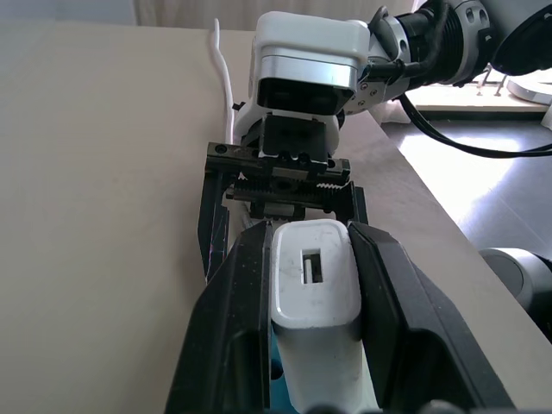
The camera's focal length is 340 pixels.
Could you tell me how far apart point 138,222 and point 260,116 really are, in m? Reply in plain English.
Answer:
Point 260,116 lies at a distance from point 138,222 of about 0.102m.
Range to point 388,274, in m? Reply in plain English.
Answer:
The scene depth at point 388,274 is 0.070m.
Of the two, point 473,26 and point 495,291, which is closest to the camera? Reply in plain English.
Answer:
Of point 473,26 and point 495,291, the one in front from the camera's view is point 495,291.
